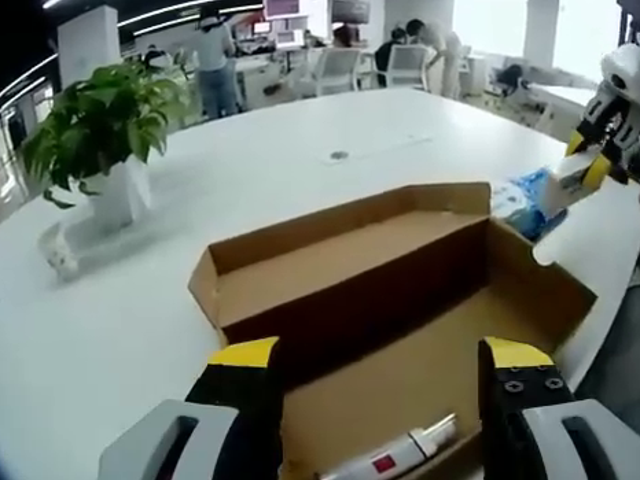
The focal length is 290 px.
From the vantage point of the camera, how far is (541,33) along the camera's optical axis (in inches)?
110.40

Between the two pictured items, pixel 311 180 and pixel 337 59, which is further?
pixel 337 59

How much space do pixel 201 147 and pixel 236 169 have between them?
244 mm

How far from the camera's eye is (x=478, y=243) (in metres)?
0.286

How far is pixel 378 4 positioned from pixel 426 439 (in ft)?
24.335

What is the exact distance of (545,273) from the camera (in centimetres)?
22.2

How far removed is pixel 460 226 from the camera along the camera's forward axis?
270 mm

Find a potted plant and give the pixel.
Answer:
(98,128)

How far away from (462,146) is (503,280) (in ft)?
1.571

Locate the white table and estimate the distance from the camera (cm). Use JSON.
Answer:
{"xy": [306, 141], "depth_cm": 70.5}

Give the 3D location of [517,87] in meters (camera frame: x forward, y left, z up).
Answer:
(3.342, -3.012, 2.422)

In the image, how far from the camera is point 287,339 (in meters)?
0.242

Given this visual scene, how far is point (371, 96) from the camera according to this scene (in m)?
1.071

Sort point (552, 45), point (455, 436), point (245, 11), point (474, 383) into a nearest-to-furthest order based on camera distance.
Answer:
1. point (455, 436)
2. point (474, 383)
3. point (552, 45)
4. point (245, 11)

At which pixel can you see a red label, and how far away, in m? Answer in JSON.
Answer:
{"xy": [382, 461], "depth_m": 0.169}

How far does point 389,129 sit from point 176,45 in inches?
261.11

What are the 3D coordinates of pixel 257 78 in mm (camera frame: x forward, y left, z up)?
(2786, 749, 1716)

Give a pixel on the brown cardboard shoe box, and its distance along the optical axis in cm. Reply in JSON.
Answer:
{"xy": [375, 313], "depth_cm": 27.0}

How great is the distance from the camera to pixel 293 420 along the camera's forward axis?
0.741 ft

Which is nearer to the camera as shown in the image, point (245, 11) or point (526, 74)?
point (526, 74)

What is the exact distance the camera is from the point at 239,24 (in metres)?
5.041
